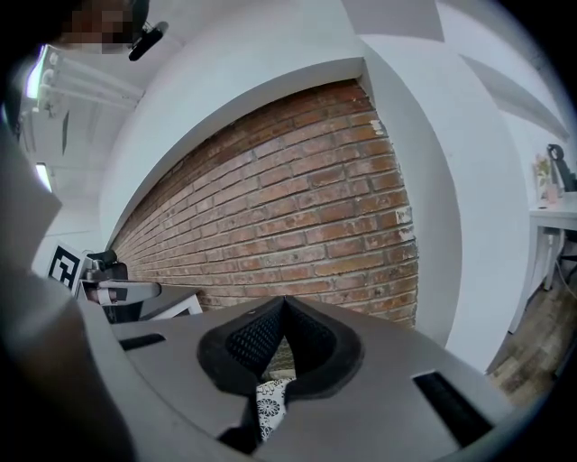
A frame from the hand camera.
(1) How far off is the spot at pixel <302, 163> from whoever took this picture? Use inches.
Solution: about 17.4 inches
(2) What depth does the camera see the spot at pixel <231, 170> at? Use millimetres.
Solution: about 524 millimetres
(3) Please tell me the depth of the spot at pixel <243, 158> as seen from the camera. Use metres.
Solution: about 0.503 metres
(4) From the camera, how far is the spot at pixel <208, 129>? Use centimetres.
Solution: about 44.9 centimetres
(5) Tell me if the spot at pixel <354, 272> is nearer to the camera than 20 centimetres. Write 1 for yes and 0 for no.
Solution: 0
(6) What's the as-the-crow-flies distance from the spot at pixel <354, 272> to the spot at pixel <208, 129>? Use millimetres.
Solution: about 798 millimetres
